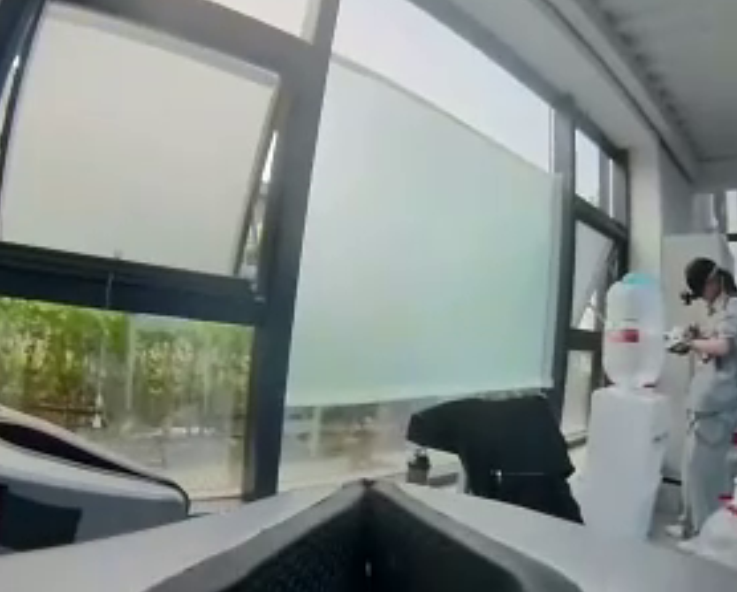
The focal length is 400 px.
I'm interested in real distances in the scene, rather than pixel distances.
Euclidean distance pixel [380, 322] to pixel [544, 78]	1.8 m
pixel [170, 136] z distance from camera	1.1 m
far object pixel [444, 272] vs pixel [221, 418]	Pixel [444, 272]
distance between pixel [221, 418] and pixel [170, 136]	0.9 m
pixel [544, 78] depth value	2.1 m
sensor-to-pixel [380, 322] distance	1.5 m
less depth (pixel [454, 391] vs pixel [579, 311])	Pixel [454, 391]
